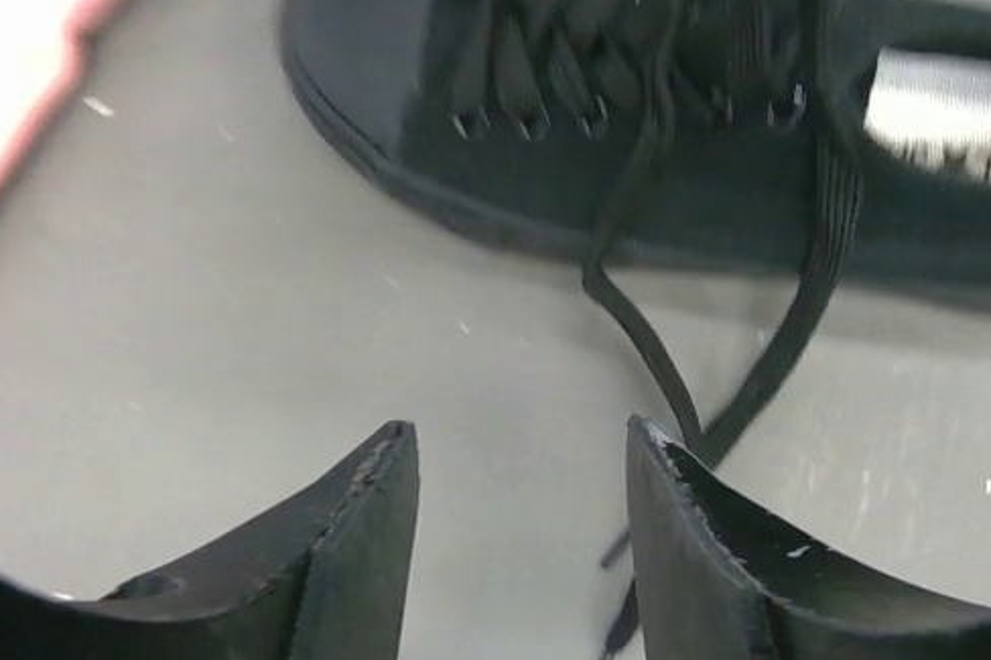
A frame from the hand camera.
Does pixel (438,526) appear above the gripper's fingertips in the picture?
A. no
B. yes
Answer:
A. no
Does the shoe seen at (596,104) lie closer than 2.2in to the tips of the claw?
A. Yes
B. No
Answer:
B. No
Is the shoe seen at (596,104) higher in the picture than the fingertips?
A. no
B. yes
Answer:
B. yes
